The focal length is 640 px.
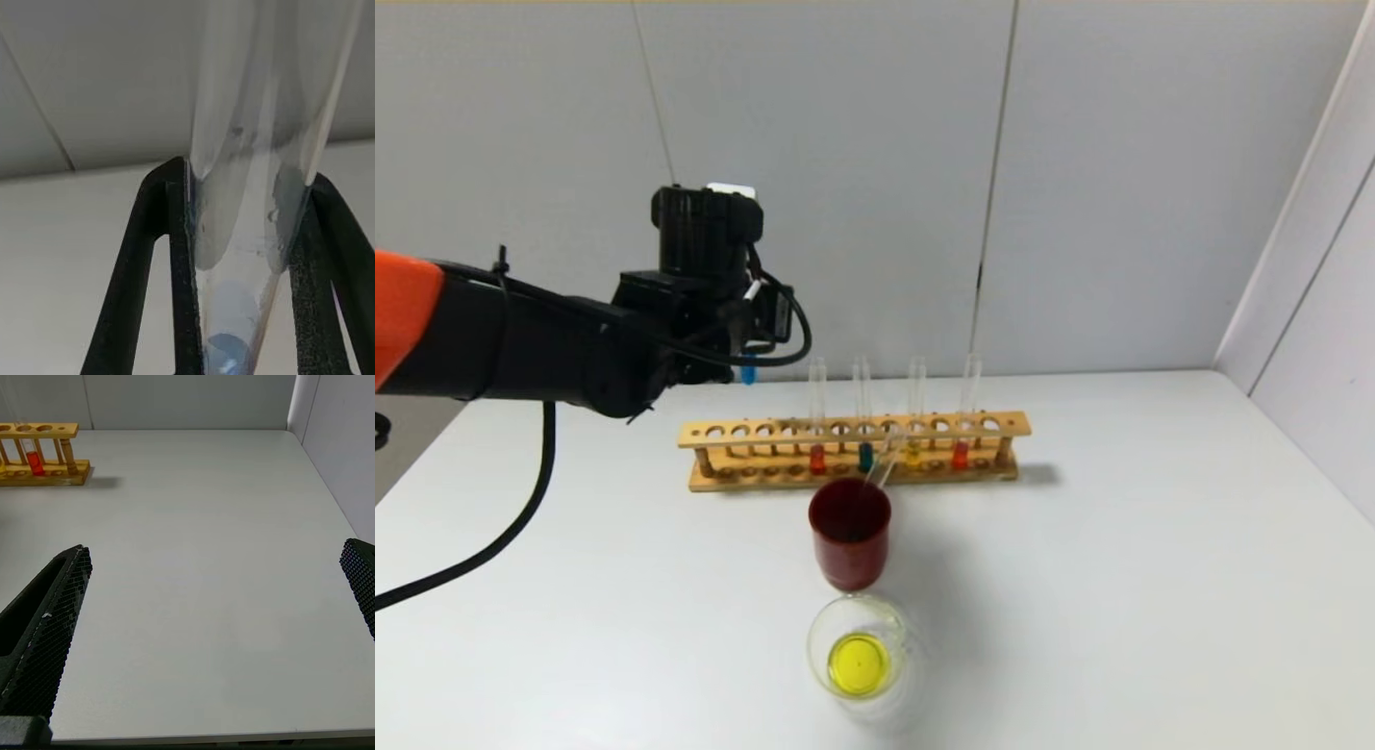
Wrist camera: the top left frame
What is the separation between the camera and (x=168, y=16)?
1.150 feet

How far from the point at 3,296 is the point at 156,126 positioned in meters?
0.149

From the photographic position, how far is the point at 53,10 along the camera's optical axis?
1.124ft

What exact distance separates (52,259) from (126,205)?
60mm

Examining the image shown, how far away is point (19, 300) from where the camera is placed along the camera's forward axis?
0.403 meters

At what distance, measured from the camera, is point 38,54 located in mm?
368

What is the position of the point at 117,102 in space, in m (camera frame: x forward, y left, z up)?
(0.405, 0.044, 0.054)

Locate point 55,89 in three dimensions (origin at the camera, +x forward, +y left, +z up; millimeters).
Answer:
(393, 81, 60)

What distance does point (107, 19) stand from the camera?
350 millimetres

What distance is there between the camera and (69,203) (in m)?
0.436

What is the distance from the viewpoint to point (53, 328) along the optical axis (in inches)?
15.35

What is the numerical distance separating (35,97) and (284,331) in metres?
0.208

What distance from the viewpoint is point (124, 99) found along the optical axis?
403mm

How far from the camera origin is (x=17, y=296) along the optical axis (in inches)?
15.93

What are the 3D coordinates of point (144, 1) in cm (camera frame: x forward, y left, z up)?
(34.2, 2.3, 9.9)
